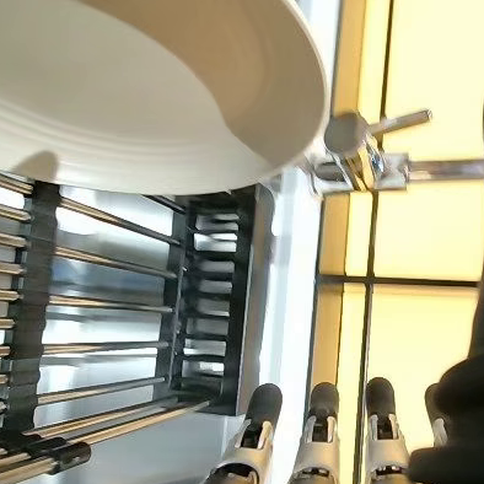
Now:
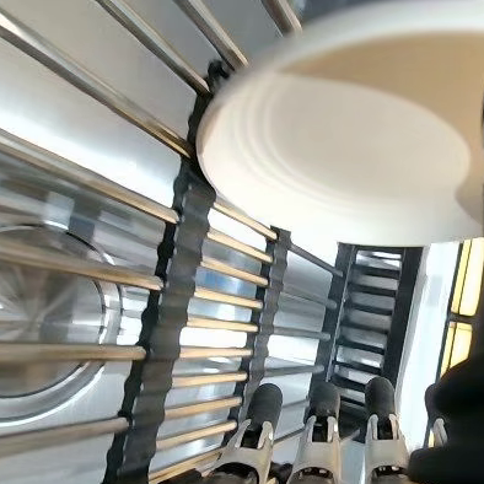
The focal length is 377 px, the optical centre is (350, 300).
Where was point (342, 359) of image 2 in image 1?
[187, 332]
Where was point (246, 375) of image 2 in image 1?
[16, 352]
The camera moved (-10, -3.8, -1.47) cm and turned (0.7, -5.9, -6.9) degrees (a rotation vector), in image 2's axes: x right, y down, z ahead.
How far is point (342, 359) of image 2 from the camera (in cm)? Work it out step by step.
Match in image 1: (187, 332)
Lens distortion: small
With the camera's turn undone = (187, 332) rotated by (-0.7, 5.9, 6.9) degrees = (228, 319)
Parallax in x = 228 - 342 = -114 px
Pixels from centre = 228 - 350 = -122 px
Depth = (focal length * move right - pixels from centre * move ahead) / parallax = (377 * (-10) - (-122) * (-1.47)) / (-114) = (-3770 - 179.34) / (-114) = -3949.34 / (-114) = 34.6 cm
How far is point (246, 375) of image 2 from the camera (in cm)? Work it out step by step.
Match in image 1: (16, 352)
Lens distortion: small
With the camera's turn undone = (16, 352) rotated by (-0.7, 5.9, 6.9) degrees = (76, 317)
Parallax in x = 76 - 246 = -170 px
Pixels from centre = 76 - 350 = -274 px
Depth = (focal length * move right - pixels from centre * move ahead) / parallax = (377 * (-10) - (-274) * (-1.47)) / (-170) = (-3770 - 402.78) / (-170) = -4172.78 / (-170) = 24.5 cm
